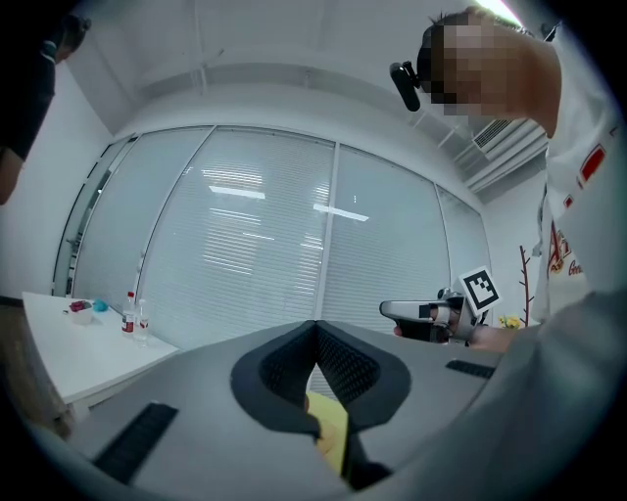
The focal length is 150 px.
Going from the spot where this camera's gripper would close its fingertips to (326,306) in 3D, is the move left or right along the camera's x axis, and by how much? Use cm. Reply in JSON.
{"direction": "right", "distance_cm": 6.2}

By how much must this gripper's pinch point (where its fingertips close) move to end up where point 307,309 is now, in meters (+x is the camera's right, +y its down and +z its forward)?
(-0.041, 0.263, 0.627)

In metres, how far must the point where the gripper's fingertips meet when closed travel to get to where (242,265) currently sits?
0.73

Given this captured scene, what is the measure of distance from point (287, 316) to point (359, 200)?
85.4cm

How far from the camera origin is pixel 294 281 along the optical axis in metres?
0.76

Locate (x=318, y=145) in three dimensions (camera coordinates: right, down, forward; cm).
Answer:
(4.4, -84.6, 105.8)

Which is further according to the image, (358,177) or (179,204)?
(358,177)

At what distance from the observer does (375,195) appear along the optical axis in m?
1.00

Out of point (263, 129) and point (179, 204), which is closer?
point (179, 204)

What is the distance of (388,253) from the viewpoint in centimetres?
89.3

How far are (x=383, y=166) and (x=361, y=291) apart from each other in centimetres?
105.4

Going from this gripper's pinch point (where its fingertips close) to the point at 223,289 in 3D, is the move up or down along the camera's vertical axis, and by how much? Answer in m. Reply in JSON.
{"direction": "down", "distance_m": 0.156}

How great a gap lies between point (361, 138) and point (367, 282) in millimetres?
1287

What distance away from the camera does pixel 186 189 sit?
778mm

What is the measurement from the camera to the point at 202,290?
2.177ft

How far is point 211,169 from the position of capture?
0.84 meters

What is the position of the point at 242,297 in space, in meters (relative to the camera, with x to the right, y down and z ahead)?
(-0.364, 0.251, 0.696)

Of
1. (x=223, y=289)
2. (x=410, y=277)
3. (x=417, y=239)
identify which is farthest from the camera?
(x=417, y=239)

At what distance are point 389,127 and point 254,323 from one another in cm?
225.9

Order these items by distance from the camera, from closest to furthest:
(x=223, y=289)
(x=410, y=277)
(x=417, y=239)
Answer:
(x=223, y=289)
(x=410, y=277)
(x=417, y=239)

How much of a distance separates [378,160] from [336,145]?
1.294 feet

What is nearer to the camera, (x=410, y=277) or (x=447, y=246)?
(x=410, y=277)

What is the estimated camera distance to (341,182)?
0.98 m

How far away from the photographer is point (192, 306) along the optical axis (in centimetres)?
63.0

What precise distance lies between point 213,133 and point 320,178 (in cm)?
105.1

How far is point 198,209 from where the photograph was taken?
0.76 m

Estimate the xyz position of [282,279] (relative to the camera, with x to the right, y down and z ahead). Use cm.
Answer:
(-16.1, 15.9, 75.5)
